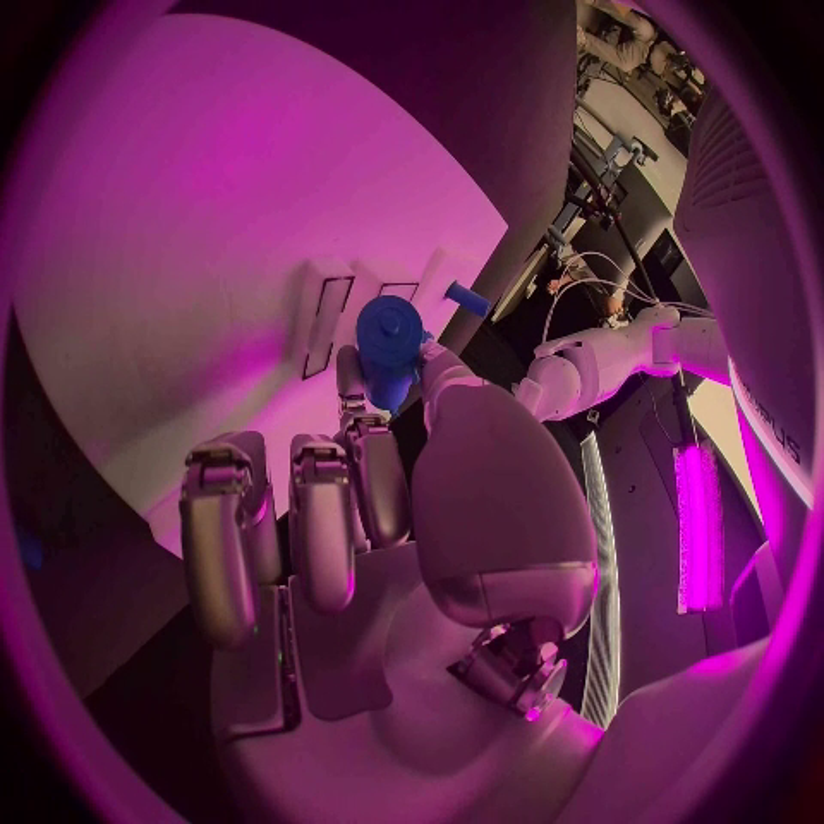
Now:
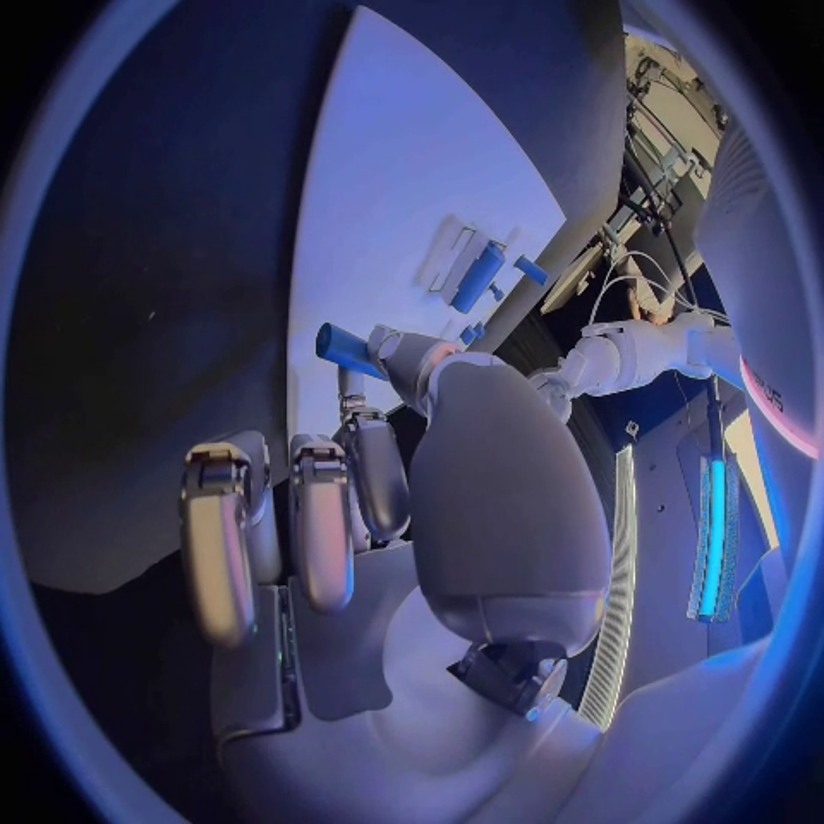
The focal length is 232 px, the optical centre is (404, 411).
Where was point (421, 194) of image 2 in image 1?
[228, 261]
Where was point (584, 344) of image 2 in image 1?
[538, 367]
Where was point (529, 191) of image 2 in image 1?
[449, 198]
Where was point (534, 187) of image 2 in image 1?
[457, 192]
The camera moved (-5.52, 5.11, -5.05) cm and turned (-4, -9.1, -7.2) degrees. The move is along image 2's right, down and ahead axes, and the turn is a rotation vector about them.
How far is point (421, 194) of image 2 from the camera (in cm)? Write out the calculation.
In image 1: (228, 261)
Lens distortion: too large to triangulate
Depth ≈ 11.6 cm
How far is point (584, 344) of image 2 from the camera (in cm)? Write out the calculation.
In image 1: (538, 367)
Lens distortion: too large to triangulate
Depth ≈ 34.3 cm
